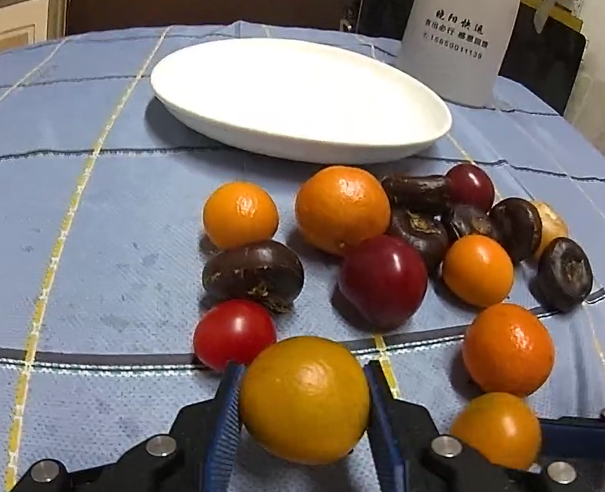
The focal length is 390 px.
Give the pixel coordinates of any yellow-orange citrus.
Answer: column 305, row 399
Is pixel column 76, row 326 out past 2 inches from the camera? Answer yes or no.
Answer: Yes.
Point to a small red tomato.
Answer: column 235, row 333
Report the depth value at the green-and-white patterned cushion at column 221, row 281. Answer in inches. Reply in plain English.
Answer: I can't tell, because I don't see any green-and-white patterned cushion.
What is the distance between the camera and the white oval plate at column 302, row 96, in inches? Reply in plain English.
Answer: 14.0 inches.
